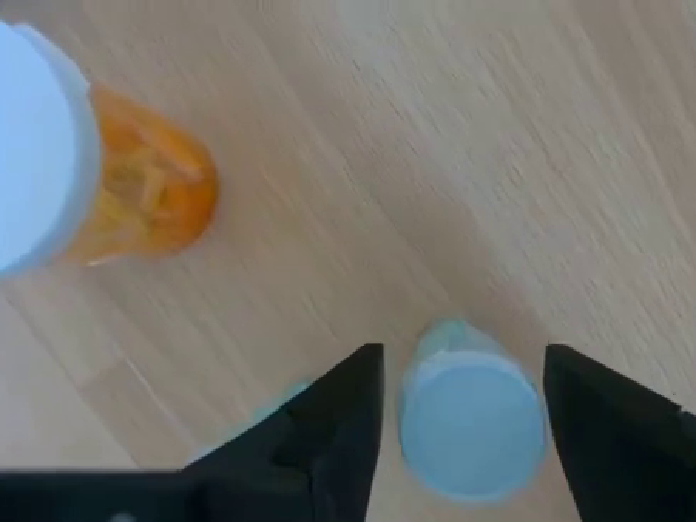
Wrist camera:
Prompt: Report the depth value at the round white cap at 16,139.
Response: About 3 in.

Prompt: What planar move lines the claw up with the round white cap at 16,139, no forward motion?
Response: 3 in left, 2 in up.

